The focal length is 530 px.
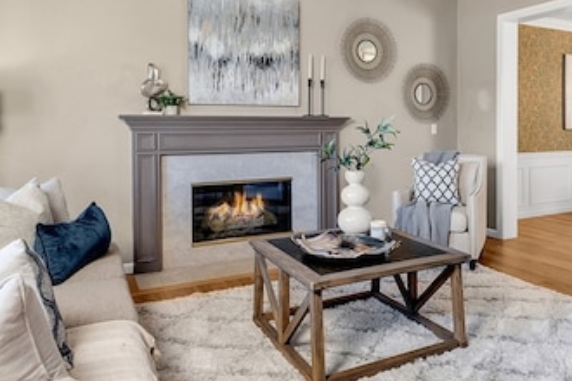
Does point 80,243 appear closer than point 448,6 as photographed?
Yes

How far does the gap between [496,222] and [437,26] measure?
2.13m

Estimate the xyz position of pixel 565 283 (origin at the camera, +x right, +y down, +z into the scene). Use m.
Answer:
(2.01, 0.67, 3.54)

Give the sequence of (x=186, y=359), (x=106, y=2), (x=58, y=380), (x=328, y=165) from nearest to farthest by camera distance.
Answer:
(x=58, y=380) → (x=186, y=359) → (x=106, y=2) → (x=328, y=165)

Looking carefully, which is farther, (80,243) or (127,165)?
(127,165)

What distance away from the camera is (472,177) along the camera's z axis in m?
4.11

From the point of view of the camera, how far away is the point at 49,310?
1.57m

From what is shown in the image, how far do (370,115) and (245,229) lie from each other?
5.28 ft

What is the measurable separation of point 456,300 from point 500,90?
3.13 meters

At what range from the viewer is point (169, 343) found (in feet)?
9.28

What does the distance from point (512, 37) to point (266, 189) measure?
279 cm

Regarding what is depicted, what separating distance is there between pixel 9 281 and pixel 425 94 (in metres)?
4.72

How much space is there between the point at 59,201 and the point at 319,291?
1.65m

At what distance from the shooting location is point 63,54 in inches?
158

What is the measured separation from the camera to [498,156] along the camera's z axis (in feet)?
16.5

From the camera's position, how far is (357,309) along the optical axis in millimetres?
3188

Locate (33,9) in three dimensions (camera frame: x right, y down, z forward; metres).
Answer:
(-1.71, -1.26, 3.92)

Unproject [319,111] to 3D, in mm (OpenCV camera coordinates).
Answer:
(332, -722, 4800)

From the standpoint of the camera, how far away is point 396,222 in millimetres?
4282

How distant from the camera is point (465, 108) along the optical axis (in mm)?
5373

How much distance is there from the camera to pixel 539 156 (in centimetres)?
616

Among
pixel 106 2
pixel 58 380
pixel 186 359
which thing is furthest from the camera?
pixel 106 2

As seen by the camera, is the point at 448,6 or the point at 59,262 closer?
the point at 59,262
